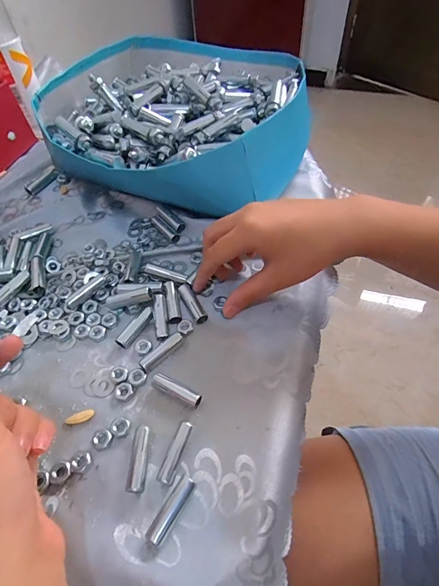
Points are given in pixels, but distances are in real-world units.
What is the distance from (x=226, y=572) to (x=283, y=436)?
8.6cm

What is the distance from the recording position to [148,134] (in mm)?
313

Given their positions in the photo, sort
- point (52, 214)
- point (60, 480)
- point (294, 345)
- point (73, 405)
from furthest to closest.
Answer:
1. point (52, 214)
2. point (294, 345)
3. point (73, 405)
4. point (60, 480)

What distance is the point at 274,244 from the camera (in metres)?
0.254

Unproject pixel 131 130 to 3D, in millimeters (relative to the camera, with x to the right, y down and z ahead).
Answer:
(-84, -155, 324)

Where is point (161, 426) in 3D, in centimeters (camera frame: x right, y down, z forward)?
(-4.2, 9.6, 24.4)

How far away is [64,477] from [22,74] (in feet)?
1.678

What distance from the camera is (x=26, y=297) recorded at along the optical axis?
1.003 feet

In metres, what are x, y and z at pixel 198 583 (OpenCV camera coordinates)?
(-0.012, 0.161, 0.188)

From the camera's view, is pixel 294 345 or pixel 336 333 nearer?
pixel 294 345

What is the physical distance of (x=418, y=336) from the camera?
3.624 feet

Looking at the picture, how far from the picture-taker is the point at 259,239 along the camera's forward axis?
25.4cm

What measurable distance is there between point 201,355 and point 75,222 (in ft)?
0.727

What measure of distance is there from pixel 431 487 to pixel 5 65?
0.677m

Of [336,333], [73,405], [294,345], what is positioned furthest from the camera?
[336,333]

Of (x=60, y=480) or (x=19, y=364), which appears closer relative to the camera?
(x=60, y=480)

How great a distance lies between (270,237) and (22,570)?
0.226 meters

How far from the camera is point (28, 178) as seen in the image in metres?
0.428

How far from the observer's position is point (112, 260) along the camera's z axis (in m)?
0.330

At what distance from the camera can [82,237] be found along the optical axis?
36.4cm

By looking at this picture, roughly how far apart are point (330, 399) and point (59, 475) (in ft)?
3.017

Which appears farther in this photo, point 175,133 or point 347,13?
point 347,13

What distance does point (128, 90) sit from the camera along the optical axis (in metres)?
0.372
